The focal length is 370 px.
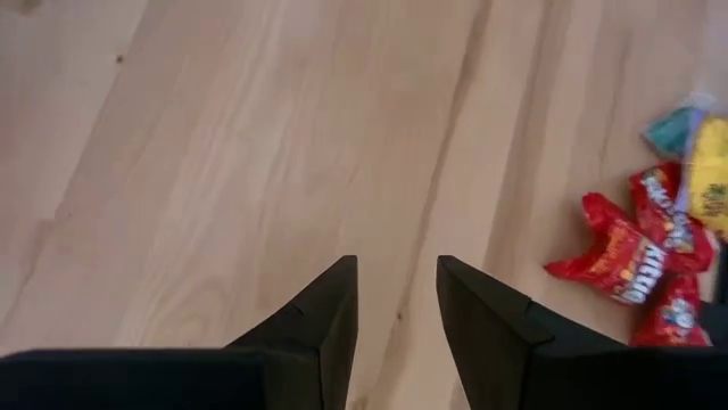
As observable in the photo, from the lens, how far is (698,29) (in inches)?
11.45

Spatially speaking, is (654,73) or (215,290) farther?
(654,73)

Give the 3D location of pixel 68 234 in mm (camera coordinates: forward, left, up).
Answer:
(183, 149, -12)

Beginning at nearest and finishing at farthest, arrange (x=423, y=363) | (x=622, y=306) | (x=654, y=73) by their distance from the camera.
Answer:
(x=423, y=363) < (x=622, y=306) < (x=654, y=73)

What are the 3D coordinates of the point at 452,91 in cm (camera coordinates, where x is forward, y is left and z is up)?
(23.8, -5.5, 7.6)

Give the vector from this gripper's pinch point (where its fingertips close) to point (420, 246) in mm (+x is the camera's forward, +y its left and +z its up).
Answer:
(113, -22, -4)

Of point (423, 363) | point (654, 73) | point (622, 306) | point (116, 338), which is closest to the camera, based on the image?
point (116, 338)

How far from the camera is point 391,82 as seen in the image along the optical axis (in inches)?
9.02

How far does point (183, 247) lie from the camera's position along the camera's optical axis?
0.636 ft

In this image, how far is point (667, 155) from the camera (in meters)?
0.264

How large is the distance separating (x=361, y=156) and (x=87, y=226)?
0.486 ft

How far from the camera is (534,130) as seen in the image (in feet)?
0.816

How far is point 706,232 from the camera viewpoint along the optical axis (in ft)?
0.852

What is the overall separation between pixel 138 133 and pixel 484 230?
206 mm

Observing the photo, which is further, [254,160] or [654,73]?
[654,73]

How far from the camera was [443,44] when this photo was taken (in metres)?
0.240

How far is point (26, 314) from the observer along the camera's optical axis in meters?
0.176

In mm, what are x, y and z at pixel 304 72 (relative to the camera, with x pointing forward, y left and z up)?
(218, 37, 81)

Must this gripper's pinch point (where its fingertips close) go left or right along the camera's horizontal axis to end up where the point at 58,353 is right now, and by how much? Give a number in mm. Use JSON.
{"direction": "left", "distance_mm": 40}

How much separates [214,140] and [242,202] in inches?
1.47

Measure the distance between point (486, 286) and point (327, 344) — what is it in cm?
3.9

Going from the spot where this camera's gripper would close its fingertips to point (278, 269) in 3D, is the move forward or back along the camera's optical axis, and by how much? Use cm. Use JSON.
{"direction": "forward", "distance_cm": 9.4}

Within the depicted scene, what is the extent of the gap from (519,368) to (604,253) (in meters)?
0.195

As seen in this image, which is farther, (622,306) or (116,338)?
(622,306)

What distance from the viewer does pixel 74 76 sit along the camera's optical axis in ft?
0.623

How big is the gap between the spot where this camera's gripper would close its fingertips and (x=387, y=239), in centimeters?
10.9

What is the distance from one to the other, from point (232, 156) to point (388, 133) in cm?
9.2
